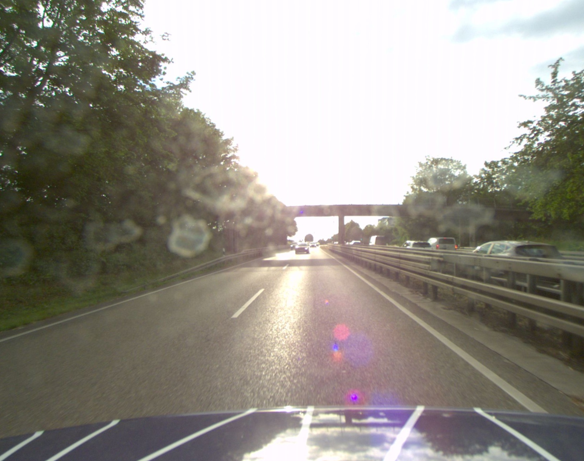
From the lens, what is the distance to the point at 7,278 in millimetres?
11271

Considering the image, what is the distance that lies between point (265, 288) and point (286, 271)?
6.13m

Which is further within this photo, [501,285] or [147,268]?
[147,268]

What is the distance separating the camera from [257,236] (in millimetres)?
64988

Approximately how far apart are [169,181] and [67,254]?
11.5 meters

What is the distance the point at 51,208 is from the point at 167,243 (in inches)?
422

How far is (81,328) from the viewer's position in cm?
688

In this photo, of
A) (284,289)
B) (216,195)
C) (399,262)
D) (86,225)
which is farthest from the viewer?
(216,195)

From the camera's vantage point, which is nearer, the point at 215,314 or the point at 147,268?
the point at 215,314

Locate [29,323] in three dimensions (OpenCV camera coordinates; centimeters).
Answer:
(-582, 209, 753)

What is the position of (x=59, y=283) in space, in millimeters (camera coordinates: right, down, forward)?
(-8934, 2057, 13073)

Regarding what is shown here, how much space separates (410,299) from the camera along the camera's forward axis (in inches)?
337

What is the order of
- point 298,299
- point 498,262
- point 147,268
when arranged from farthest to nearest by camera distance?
point 147,268, point 298,299, point 498,262

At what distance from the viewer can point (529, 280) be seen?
13.9 feet

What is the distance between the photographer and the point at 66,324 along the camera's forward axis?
738 centimetres

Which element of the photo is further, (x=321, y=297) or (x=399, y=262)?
(x=399, y=262)

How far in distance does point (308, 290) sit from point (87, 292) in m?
9.07

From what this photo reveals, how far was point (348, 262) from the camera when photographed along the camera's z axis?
23.3 meters

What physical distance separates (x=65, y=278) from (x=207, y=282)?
17.8 feet

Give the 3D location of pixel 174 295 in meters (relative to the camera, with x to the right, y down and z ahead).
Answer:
(-3.74, 2.12, 10.66)

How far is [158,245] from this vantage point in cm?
2347

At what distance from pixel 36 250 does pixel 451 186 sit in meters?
48.1

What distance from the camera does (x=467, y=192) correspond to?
4515 cm
